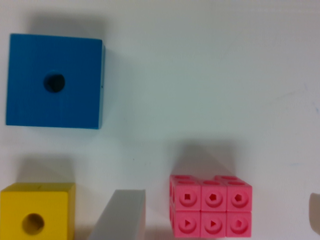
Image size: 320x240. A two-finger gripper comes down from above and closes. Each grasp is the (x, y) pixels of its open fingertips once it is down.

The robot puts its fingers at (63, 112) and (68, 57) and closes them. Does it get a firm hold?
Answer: No

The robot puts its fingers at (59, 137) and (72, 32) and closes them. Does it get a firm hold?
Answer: Yes

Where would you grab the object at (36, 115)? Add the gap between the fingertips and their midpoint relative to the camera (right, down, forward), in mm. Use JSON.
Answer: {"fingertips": [[5, 82], [116, 86]], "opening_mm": 90, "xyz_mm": [-83, -29, 257]}

